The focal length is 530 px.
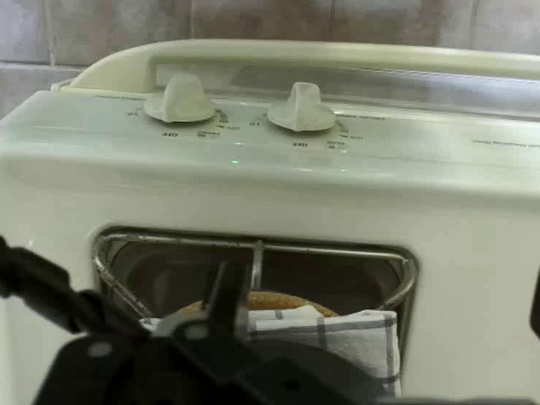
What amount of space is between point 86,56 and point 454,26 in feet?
2.586

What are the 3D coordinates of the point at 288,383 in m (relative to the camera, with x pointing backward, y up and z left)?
(-0.090, -0.031, -0.003)

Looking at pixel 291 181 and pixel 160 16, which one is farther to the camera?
pixel 160 16

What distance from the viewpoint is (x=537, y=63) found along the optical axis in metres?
0.418

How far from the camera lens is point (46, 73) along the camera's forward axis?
3.953ft

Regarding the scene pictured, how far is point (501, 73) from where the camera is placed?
0.421 metres

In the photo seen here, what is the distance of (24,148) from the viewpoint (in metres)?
0.336

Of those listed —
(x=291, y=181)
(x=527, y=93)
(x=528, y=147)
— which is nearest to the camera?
(x=291, y=181)

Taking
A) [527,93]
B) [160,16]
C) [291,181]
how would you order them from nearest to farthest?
[291,181] → [527,93] → [160,16]

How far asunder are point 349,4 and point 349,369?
98.0 centimetres

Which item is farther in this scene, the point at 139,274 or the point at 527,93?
the point at 527,93

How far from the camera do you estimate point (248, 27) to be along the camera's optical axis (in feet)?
3.769

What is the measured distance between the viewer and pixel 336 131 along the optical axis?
38.3 cm

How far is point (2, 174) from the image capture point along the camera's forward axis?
13.34 inches

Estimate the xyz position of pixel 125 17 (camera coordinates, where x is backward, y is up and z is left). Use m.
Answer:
(-1.158, 0.390, 0.304)

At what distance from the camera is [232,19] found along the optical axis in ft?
3.760

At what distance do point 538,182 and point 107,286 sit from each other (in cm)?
29.0

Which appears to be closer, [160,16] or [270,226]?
[270,226]

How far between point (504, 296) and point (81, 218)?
28.8cm

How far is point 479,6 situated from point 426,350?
950mm

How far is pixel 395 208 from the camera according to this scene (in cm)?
34.0

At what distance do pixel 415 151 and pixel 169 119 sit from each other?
6.66 inches

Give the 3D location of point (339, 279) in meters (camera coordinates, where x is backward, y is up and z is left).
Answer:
(-0.359, -0.053, -0.048)
